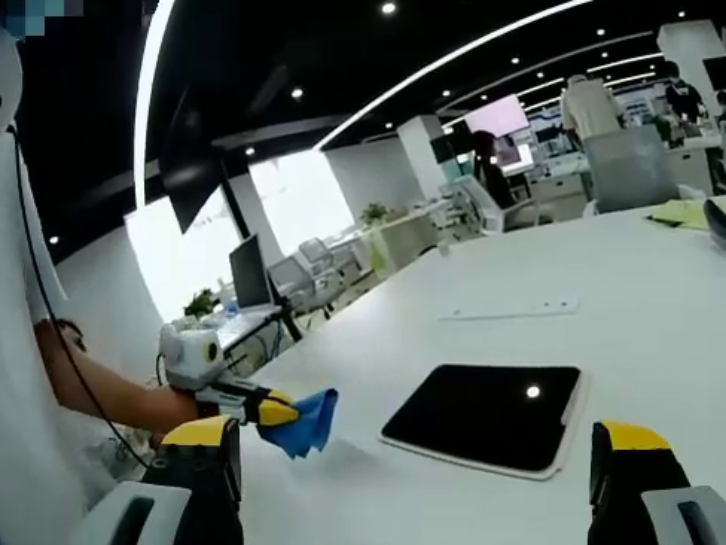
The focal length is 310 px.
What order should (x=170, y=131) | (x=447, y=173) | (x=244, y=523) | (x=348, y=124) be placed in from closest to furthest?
(x=244, y=523) < (x=170, y=131) < (x=447, y=173) < (x=348, y=124)

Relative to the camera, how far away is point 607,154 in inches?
43.86

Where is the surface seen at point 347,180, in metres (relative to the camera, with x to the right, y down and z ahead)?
(-0.311, -1.675, 5.587)

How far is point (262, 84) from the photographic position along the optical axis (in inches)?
117.49

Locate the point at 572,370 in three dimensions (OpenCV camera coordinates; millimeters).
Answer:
(246, 117, 300)

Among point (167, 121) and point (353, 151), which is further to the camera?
point (353, 151)

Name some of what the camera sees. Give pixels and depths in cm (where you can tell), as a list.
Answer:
- blue cloth [302, 425]: 32.6 cm
- mirror [487, 416]

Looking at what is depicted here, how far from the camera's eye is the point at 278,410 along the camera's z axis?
0.329m

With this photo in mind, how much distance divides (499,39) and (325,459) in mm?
5124

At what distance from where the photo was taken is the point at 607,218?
28.90 inches

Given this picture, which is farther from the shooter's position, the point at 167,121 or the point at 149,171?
the point at 149,171

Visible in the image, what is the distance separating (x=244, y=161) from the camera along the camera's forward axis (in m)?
4.732

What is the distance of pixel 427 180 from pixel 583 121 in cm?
414.9

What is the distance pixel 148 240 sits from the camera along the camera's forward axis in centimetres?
353.1

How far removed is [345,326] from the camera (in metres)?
0.858

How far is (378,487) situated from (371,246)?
4.062 metres

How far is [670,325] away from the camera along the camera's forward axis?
253 mm

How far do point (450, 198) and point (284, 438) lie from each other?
4744 mm
